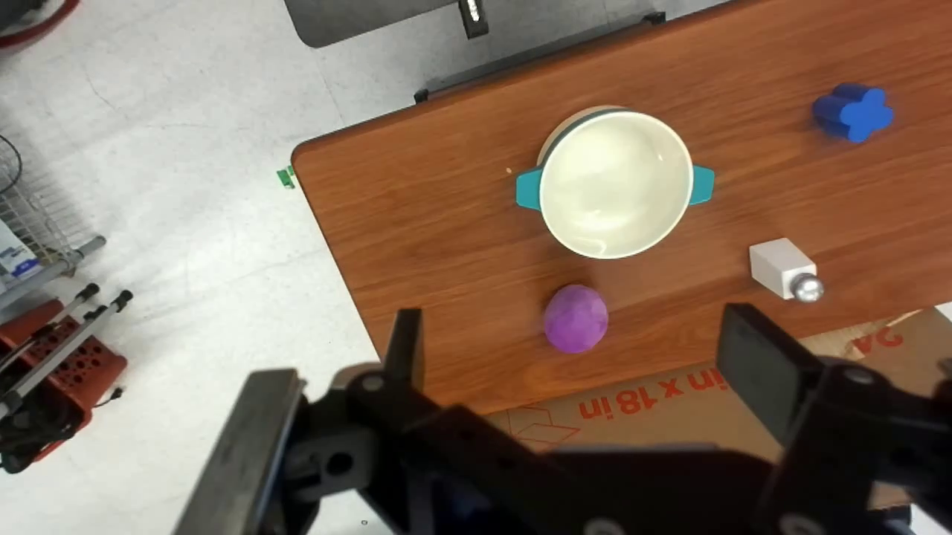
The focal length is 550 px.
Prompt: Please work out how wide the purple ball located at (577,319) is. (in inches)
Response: 2.5 in.

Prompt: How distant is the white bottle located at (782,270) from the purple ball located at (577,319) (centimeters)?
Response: 18.2 cm.

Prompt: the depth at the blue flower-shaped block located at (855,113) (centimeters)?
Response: 44.2 cm.

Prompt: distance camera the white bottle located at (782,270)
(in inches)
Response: 18.5 in.

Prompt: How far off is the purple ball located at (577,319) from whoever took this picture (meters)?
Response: 0.533 m.

